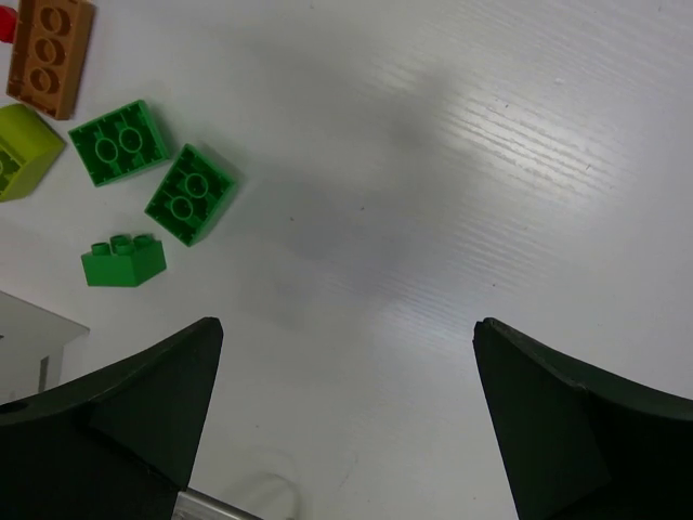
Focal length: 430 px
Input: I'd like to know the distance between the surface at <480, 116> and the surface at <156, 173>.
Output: It comes to 18.4 cm.
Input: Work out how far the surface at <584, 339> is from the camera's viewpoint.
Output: Somewhere near 24.3 cm.
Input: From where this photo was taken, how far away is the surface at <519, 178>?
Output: Its depth is about 22.0 cm.
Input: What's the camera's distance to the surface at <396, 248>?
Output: I'd say 24.2 cm.
